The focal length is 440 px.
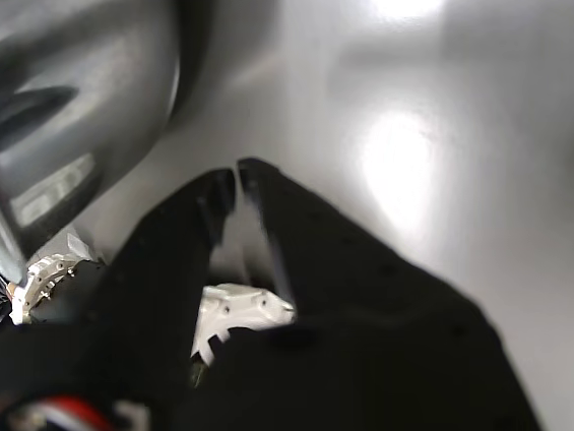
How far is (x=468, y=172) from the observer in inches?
5.25

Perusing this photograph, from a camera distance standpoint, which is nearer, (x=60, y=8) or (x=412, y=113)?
(x=60, y=8)

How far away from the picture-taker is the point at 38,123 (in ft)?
0.337

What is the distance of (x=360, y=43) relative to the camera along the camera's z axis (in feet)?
0.421

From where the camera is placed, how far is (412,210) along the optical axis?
0.156 meters

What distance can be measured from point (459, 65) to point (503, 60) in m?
0.014

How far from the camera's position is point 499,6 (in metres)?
0.095

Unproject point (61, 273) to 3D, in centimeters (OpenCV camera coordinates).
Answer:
(-19.5, 5.1, 34.0)

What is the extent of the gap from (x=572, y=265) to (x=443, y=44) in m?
0.088

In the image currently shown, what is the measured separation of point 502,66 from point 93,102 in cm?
12.2

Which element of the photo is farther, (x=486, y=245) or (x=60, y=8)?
(x=486, y=245)

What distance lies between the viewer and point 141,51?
0.130 metres

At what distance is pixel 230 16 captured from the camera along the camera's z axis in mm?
147

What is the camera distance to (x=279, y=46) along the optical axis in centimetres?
14.5

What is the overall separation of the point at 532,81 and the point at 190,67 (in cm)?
13.3

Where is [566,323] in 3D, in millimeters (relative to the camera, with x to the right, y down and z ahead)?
(112, 43, 138)

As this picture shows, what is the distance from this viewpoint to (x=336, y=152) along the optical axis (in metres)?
0.161

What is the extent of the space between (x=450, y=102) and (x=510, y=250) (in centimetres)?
5.8

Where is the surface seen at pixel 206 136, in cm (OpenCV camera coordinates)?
(-3.6, -3.6, 19.5)

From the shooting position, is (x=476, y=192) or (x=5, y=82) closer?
(x=5, y=82)

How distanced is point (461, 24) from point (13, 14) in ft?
0.399
